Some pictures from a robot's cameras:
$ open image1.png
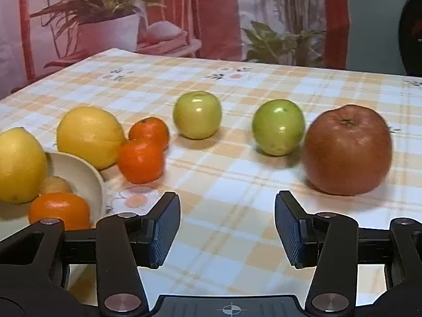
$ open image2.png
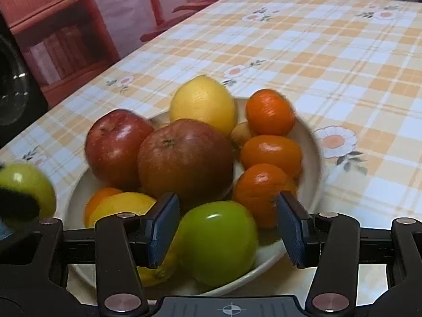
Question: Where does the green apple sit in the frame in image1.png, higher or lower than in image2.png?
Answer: higher

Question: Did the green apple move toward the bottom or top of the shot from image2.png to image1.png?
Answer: top

